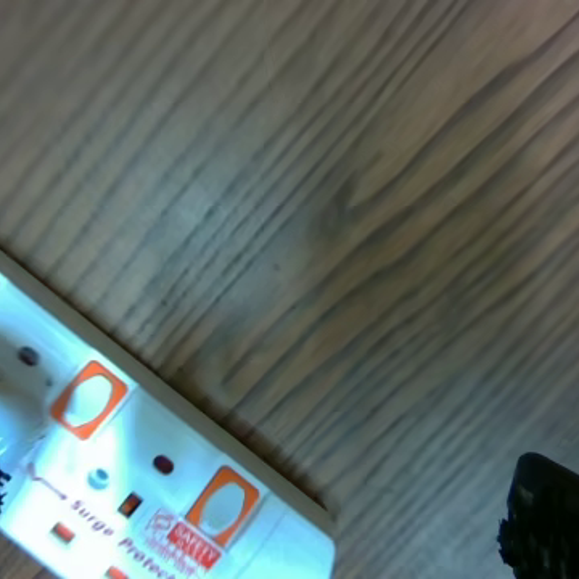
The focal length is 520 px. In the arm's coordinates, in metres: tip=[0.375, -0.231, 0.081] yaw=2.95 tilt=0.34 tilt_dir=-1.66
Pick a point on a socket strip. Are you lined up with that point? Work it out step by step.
Socket strip: at (147, 499)
Where the gripper would land: (269, 364)
Offset right in the picture ≈ -0.037 m
Offset up in the picture ≈ -0.038 m
Picture right, in the arm's axes = (cos(yaw), sin(yaw)) = (cos(2.95), sin(2.95)) = (-0.982, 0.190)
Picture up, in the arm's axes = (-sin(yaw), cos(yaw)) = (-0.190, -0.982)
Move = offset right * picture right + offset up * picture up = -0.037 * (-0.982, 0.190) + (-0.038) * (-0.190, -0.982) = (0.044, 0.030) m
Target = tip + move = (0.375, -0.231) + (0.044, 0.030) = (0.419, -0.201) m
Length of the move = sqrt(0.044^2 + 0.030^2) = 0.053 m
Lined up (within 0.02 m)? 0.053 >= 0.02, so no
